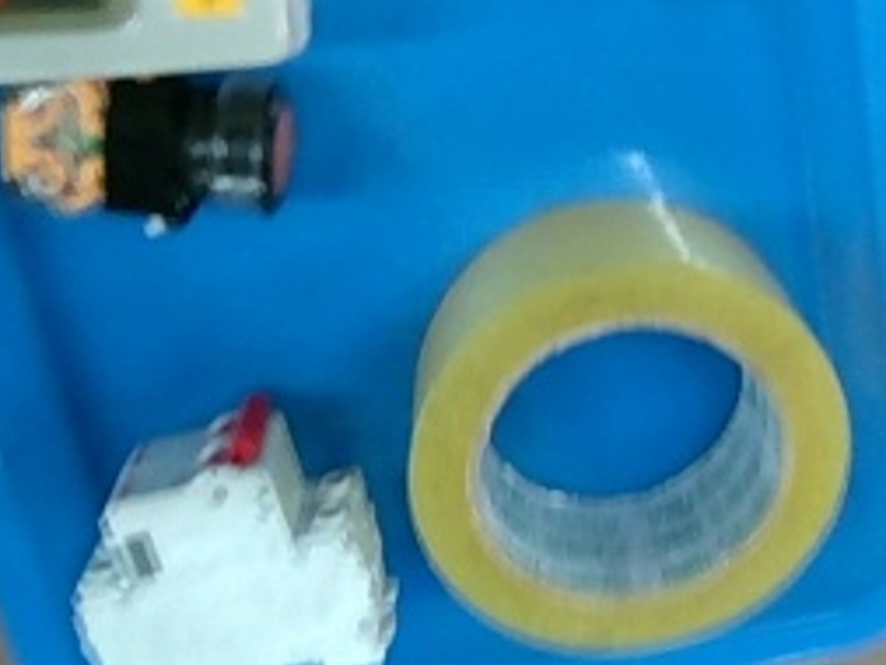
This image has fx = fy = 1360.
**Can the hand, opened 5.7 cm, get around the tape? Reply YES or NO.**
NO

